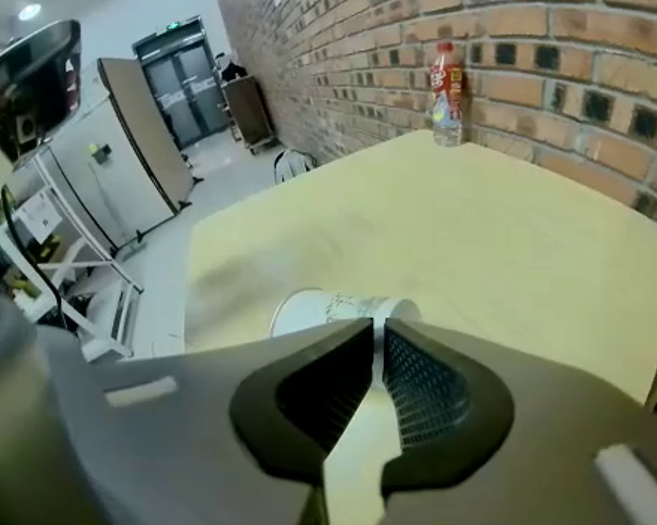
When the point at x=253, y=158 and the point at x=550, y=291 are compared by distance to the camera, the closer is the point at x=550, y=291.
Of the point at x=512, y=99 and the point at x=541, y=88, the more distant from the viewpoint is the point at x=512, y=99.
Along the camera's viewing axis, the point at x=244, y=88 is 2366 millimeters out.
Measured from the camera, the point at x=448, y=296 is 201 millimeters away.
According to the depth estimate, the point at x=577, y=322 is 130 millimeters from the camera.
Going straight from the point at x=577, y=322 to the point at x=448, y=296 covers 129 millimeters.
